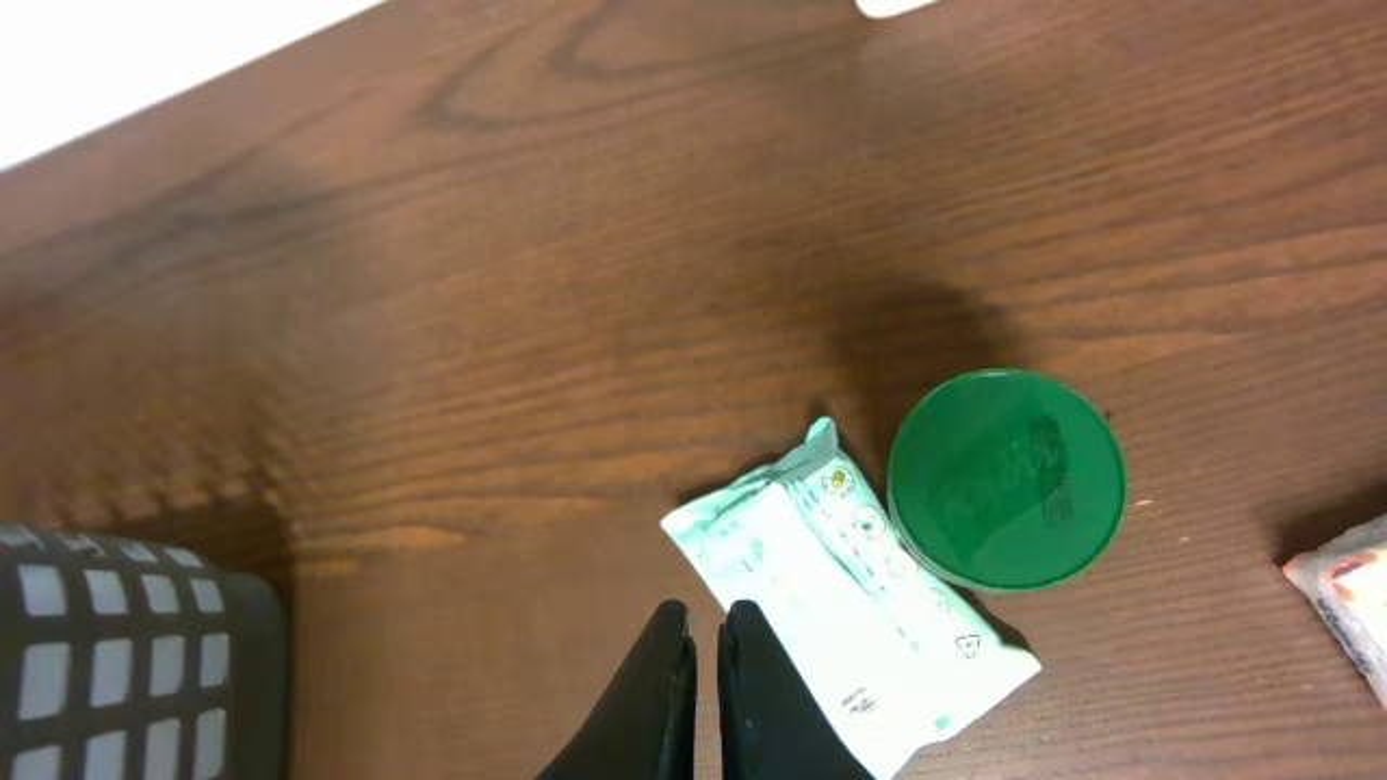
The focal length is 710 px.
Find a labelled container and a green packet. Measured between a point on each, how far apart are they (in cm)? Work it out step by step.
Labelled container: at (141, 635), depth ≈ 27.4 cm
Green packet: at (787, 540), depth ≈ 27.4 cm
Offset in the image plane ≈ 25.6 cm
Depth offset = 27.4 - 27.4 = 0.0 cm
Distance = √(offset in the image plane² + depth offset²) = √(25.6² + 0.0²) = 25.6 cm
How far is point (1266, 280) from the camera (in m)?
0.273
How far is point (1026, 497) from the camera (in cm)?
20.2
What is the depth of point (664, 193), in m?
0.357
